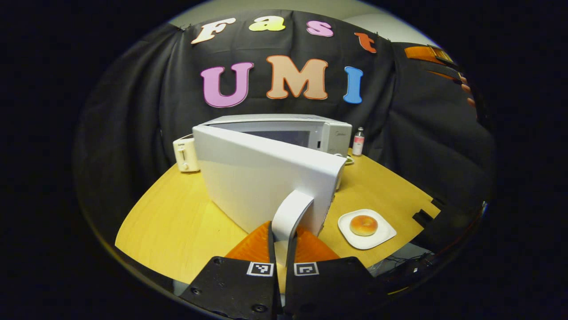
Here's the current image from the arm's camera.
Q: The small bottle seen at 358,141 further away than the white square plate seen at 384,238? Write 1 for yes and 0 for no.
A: 1
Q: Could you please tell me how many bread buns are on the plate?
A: Just one.
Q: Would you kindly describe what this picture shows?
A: A gripper is at the handle of an open white microwave on a wooden-topped table, with a bun on a plate to the right and colourful letters on a dark curtain behind.
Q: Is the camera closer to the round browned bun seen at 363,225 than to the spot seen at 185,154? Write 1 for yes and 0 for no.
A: 1
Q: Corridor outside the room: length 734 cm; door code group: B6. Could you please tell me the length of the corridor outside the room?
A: The corridor outside the room is 734 cm long.
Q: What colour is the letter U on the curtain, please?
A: The letter U is purple.
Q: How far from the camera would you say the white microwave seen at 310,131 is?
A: 0.366m
